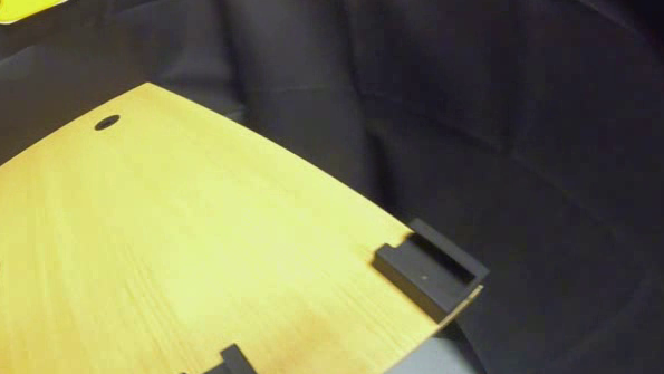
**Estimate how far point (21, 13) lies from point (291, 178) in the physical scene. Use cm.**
57.9

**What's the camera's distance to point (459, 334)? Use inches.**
36.1

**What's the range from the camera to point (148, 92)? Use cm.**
62.5

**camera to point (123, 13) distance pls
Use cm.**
54.5

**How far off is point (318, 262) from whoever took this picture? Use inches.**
10.3

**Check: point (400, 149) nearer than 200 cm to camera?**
yep

